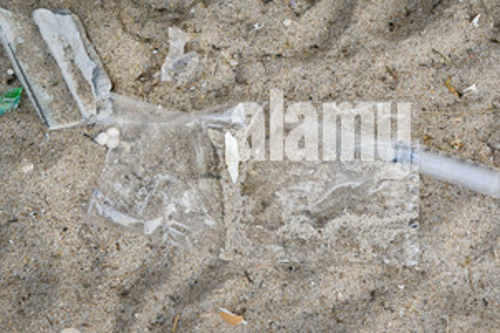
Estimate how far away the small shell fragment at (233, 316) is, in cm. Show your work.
Opposite edges: (218, 311), (245, 323)
Real span ~ 9.6 cm
Span in pixels = sqrt((245 - 218)**2 + (323 - 311)**2) = 30 px
Focal length ~ 570 px
Distance from the camera = focal length * real span / span in pixels = 570 * 9.6 / 30 = 182.4 cm
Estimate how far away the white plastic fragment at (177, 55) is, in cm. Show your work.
Opposite edges: (177, 27), (177, 85)
Real span ~ 21.3 cm
Span in pixels = 85 - 27 = 58 px
Distance from the camera = focal length * real span / span in pixels = 570 * 21.3 / 58 = 209.3 cm
